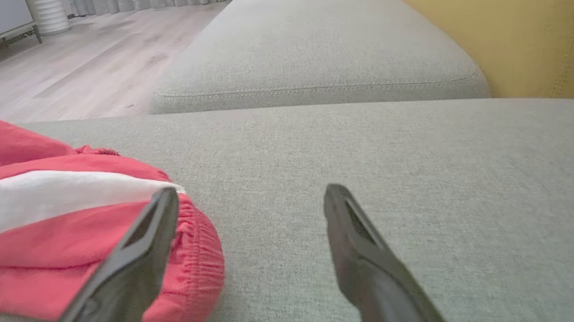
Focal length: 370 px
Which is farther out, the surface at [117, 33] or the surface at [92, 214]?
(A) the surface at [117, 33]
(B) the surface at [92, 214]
(A) the surface at [117, 33]
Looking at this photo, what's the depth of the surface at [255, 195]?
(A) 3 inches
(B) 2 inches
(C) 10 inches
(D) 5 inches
(C) 10 inches
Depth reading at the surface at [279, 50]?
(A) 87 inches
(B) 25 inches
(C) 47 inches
(B) 25 inches
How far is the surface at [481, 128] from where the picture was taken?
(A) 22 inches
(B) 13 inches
(B) 13 inches
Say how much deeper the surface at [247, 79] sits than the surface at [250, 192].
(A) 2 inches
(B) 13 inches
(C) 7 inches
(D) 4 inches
(B) 13 inches
